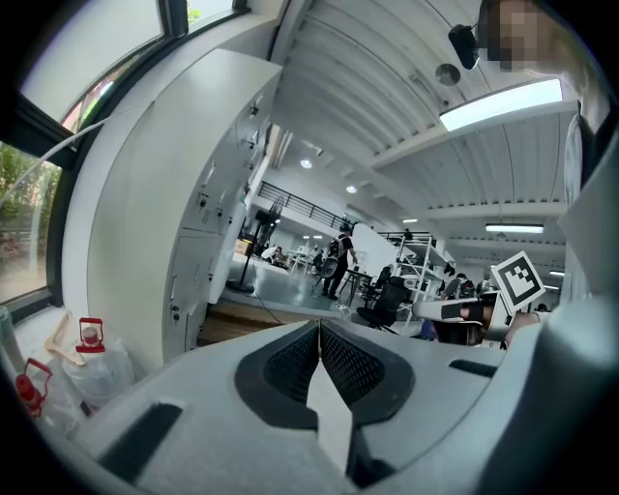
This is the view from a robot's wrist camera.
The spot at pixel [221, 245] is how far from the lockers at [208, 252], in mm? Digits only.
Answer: 372
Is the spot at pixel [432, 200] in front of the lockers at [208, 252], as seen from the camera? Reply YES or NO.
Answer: NO.
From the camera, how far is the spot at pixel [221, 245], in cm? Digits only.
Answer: 115.0
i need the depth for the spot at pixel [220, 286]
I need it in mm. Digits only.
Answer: 1280
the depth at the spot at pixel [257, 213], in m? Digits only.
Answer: 1.892
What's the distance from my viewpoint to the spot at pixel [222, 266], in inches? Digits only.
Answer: 47.9
